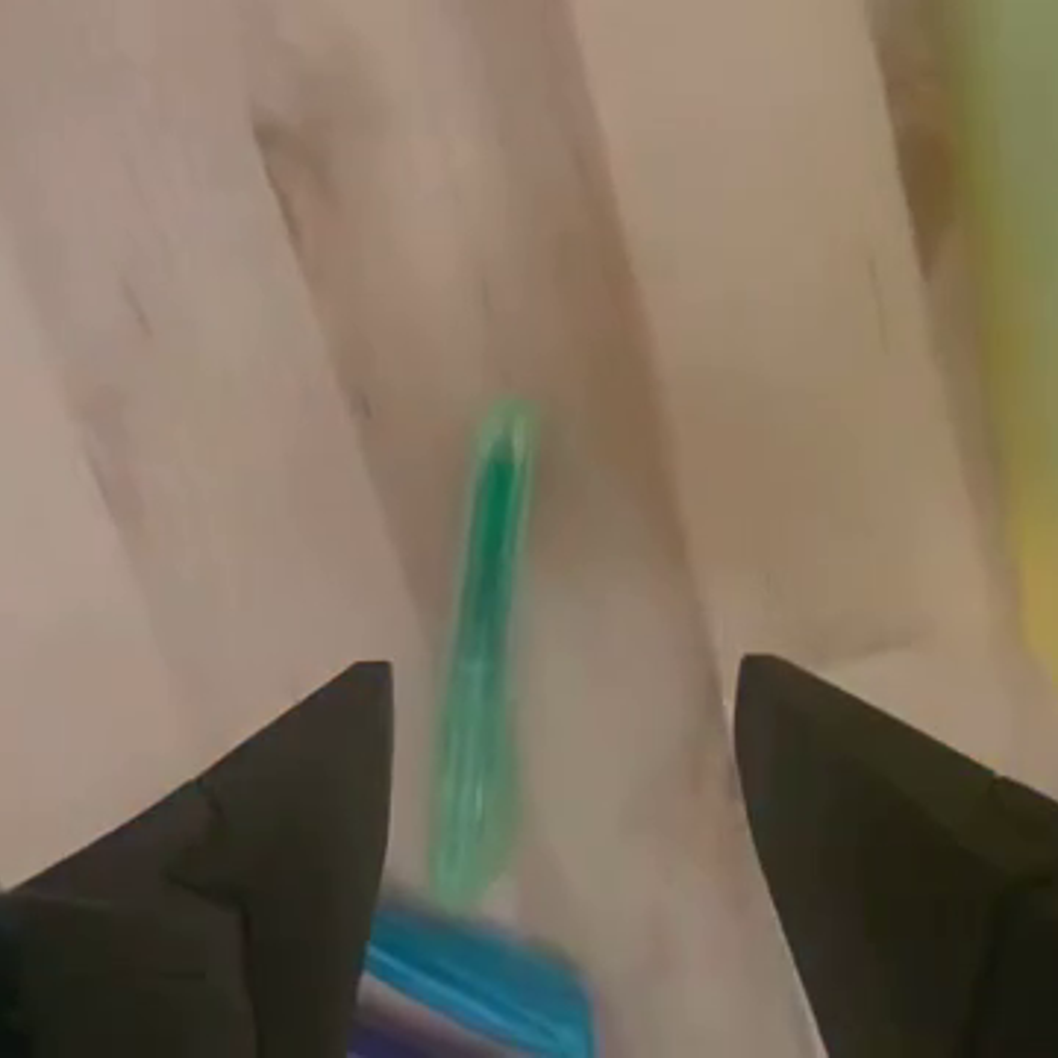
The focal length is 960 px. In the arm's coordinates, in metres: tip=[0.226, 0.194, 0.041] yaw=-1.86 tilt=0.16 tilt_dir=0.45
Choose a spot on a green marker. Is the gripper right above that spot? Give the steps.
Green marker: pixel (486, 653)
Spot straight below the gripper: (579, 565)
Offset right in the picture ≈ -0.016 m
Offset up in the picture ≈ -0.016 m
Picture right, in the arm's axes = (cos(yaw), sin(yaw)) = (cos(-1.86), sin(-1.86)) = (-0.285, -0.958)
Picture up, in the arm's axes = (-sin(yaw), cos(yaw)) = (0.958, -0.285)
Move = offset right · picture right + offset up · picture up = -0.016 · (-0.285, -0.958) + (-0.016) · (0.958, -0.285) = (-0.011, 0.020) m
Goal = tip + move = (0.226, 0.194) + (-0.011, 0.020) = (0.215, 0.214) m
Length of the move = √((-0.011)² + 0.020²) = 0.023 m
Lined up (within 0.02 m)? 0.023 ≥ 0.02, so no
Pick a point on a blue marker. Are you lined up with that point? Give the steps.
Blue marker: pixel (474, 988)
Spot straight below the gripper: (579, 565)
Offset right in the picture ≈ -0.018 m
Offset up in the picture ≈ -0.084 m
Picture right, in the arm's axes = (cos(yaw), sin(yaw)) = (cos(-1.86), sin(-1.86)) = (-0.285, -0.958)
Picture up, in the arm's axes = (-sin(yaw), cos(yaw)) = (0.958, -0.285)
Move = offset right · picture right + offset up · picture up = -0.018 · (-0.285, -0.958) + (-0.084) · (0.958, -0.285) = (-0.075, 0.041) m
Goal = tip + move = (0.226, 0.194) + (-0.075, 0.041) = (0.151, 0.235) m
Length of the move = √((-0.075)² + 0.041²) = 0.085 m
Lined up (within 0.02 m)? 0.085 ≥ 0.02, so no
